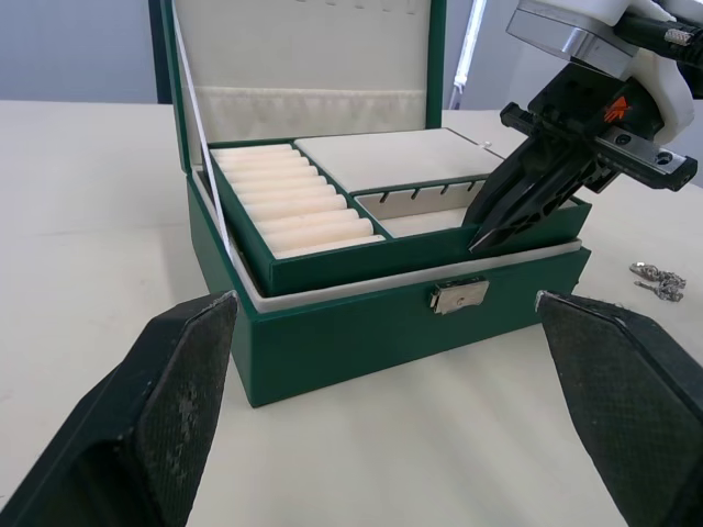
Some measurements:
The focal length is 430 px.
Input: Range to the spot at pixel (492, 304)?
Output: about 10.0 in
Input: Range to the tray at (364, 209)?
Output: about 9.8 in
Input: Range to the spot at pixel (232, 193)?
Output: about 9.6 in
Input: Range to the spot at pixel (409, 395)?
Output: about 9.4 in
Input: Range to the spot at pixel (390, 66)?
Output: about 14.5 in
Input: Range to the spot at pixel (312, 161)?
Output: about 12.0 in
Input: Which is the more faraway one, the spot at pixel (621, 506) or the spot at pixel (278, 180)?
Output: the spot at pixel (278, 180)
